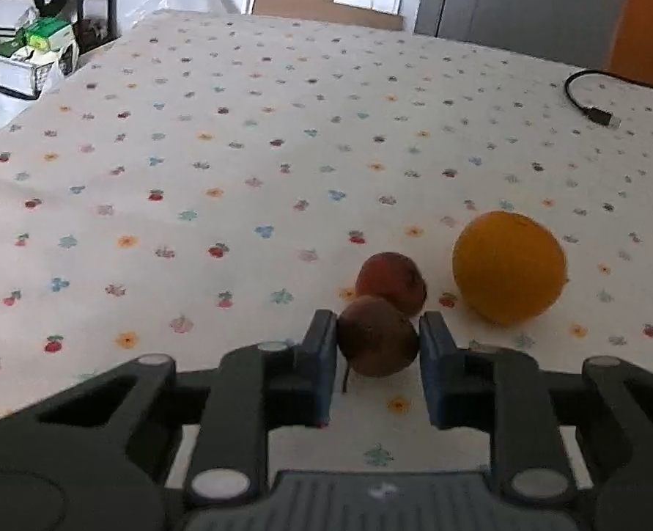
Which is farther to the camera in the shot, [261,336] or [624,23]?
[624,23]

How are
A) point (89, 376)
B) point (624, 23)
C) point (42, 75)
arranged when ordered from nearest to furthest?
point (89, 376)
point (624, 23)
point (42, 75)

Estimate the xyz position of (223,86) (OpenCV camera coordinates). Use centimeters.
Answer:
(-6.5, -10.8, 31.9)

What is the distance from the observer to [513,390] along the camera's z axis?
88mm

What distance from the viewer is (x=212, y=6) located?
137.2 cm

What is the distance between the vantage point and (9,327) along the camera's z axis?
0.166 meters

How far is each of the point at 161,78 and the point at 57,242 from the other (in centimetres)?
16.0

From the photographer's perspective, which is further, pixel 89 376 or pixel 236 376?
pixel 89 376

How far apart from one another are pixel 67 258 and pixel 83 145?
0.084 m

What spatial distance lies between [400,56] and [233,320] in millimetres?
284

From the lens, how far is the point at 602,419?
81mm

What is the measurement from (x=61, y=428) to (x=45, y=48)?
155.1 cm

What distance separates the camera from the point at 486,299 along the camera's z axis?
18.4 centimetres

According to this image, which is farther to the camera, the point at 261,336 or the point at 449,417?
the point at 261,336

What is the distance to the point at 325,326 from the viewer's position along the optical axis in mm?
136

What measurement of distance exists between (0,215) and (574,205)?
0.905ft

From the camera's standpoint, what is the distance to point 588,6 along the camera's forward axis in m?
1.387

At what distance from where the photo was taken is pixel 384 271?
7.15 inches

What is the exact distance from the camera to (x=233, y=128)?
0.282m

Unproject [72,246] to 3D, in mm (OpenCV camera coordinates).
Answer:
(-101, -5, 200)

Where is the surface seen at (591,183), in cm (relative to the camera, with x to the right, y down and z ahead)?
(14.8, -4.3, 27.8)

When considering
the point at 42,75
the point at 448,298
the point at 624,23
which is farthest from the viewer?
the point at 42,75

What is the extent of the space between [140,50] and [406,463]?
326 mm
